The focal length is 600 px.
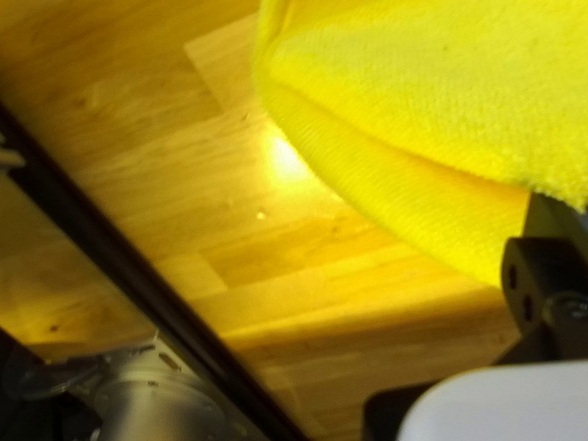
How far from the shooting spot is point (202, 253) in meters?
0.441

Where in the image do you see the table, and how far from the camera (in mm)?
(127, 137), 379 mm

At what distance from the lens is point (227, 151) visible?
378 millimetres

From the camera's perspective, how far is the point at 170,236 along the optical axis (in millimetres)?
434

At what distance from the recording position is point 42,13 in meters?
0.330

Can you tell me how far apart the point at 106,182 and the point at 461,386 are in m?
0.364

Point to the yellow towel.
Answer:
(502, 68)

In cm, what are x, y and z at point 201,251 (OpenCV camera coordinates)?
(-6.7, 2.3, 44.0)

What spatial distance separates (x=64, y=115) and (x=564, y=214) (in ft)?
1.046

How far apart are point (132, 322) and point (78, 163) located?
0.535ft

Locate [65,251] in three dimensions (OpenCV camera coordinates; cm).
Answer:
(-17.0, 2.4, 45.5)

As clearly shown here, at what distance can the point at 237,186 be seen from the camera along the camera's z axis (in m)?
0.396

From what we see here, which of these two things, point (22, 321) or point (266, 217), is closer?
point (266, 217)

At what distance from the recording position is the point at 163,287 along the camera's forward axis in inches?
18.39

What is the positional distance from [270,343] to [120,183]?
191 millimetres

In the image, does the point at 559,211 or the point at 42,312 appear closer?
the point at 559,211

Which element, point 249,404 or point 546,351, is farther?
point 249,404

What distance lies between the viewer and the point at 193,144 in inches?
14.84

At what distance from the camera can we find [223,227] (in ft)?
1.384
